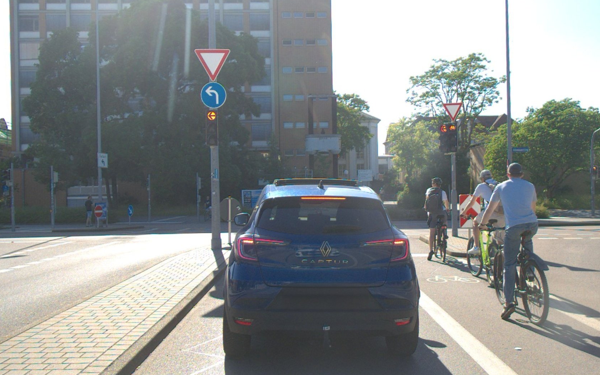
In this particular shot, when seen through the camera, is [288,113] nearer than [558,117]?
No

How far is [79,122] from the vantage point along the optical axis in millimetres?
49857

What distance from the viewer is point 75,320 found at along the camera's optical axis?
6.26 metres

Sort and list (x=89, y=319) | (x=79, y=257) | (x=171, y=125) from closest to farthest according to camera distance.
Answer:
(x=89, y=319) < (x=79, y=257) < (x=171, y=125)

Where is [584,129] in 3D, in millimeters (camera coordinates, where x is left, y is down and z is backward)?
(-21016, -4127, -42221)

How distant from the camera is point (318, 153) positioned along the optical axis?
67139 millimetres

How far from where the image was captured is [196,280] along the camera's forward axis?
897 cm

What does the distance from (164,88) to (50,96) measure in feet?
32.1

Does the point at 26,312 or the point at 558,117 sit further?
the point at 558,117

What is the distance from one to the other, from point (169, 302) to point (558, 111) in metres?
42.7

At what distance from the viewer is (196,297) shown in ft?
25.2

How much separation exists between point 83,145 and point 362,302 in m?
51.8

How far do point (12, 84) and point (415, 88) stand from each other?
5317 centimetres

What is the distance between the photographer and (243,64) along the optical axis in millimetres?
55133

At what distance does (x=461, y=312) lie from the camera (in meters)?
7.27

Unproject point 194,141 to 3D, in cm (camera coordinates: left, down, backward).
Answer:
(960, -395, -5300)

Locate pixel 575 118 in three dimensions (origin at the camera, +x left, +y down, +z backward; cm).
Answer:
(-2046, -483, -4233)

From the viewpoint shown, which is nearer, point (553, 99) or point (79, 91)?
point (553, 99)

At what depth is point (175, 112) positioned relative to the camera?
50.2m

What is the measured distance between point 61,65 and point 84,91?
12.8 ft

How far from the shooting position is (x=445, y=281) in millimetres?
9612

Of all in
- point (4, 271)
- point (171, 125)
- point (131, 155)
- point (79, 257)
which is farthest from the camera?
point (171, 125)

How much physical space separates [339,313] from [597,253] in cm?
1085
